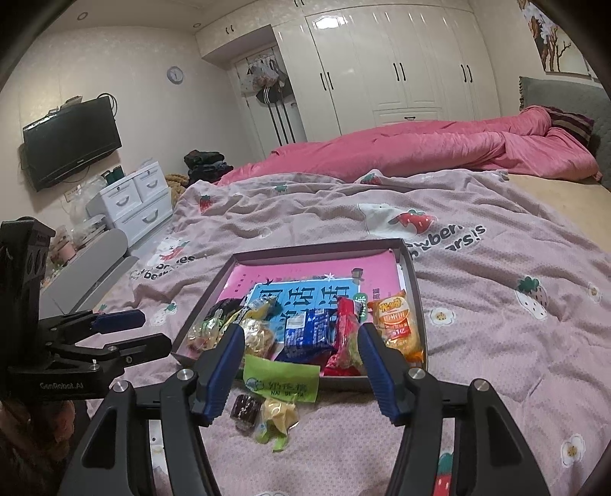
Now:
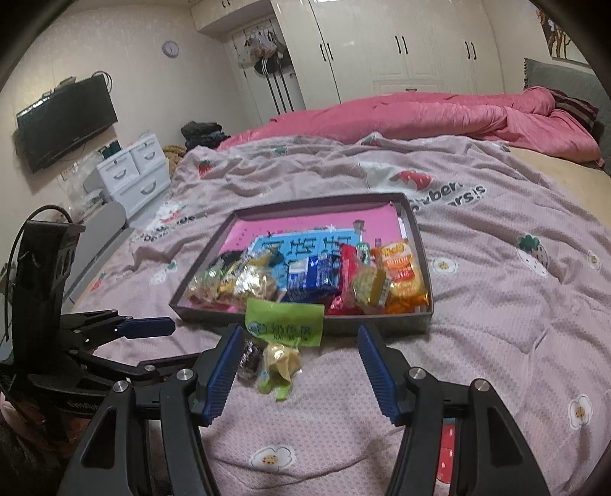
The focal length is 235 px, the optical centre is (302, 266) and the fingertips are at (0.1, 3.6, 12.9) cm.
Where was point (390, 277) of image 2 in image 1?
[386, 335]
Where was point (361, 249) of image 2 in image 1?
[358, 301]
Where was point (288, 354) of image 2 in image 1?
[285, 411]
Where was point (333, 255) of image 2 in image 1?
[330, 308]
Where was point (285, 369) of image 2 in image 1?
[282, 424]
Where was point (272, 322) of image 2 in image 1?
[269, 379]
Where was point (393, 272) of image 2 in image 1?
[390, 329]
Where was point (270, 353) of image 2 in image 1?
[267, 409]
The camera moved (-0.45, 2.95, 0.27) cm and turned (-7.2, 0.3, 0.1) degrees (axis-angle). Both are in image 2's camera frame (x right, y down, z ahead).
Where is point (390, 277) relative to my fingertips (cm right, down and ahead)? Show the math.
Match in image 1: (386, 335)
Lens distortion: too large to triangulate
Estimated depth: about 22.1 cm
Right of the camera: about 8.7 cm
Down from the camera: about 1.0 cm
Offset = (right, down, depth) - fingertips = (8.7, 1.0, 22.1) - (0.1, 3.6, 12.9) = (8.6, -2.6, 9.2) cm
Between the fingers? no
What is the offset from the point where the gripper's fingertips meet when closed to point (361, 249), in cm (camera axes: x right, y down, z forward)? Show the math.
Match in image 1: (358, 301)
Lens distortion: too large to triangulate
Estimated depth: about 28.9 cm
Right of the camera: about 7.4 cm
Down from the camera: about -2.2 cm
Offset = (right, down, depth) - fingertips = (7.4, -2.2, 28.9) - (0.1, 3.6, 12.9) = (7.3, -5.8, 16.0) cm
Between the fingers? no
